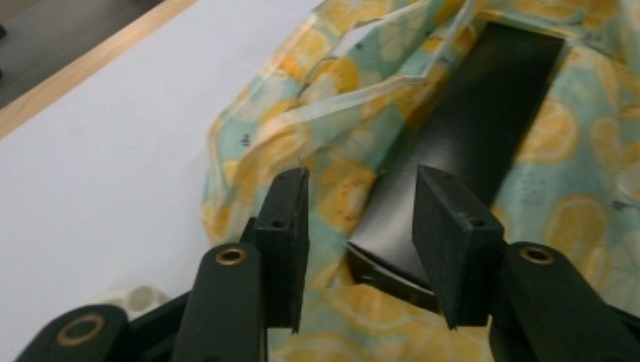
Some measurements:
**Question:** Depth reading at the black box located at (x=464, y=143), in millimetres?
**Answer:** 183

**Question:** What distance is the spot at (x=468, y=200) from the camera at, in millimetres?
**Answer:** 84

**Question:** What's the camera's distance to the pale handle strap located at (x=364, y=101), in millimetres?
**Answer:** 179

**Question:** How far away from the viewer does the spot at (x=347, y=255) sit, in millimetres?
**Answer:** 164

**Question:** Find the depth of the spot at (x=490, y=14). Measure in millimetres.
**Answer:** 233

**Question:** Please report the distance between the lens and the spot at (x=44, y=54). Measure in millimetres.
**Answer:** 1503

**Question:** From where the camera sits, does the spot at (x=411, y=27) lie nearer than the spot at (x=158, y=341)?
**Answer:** no

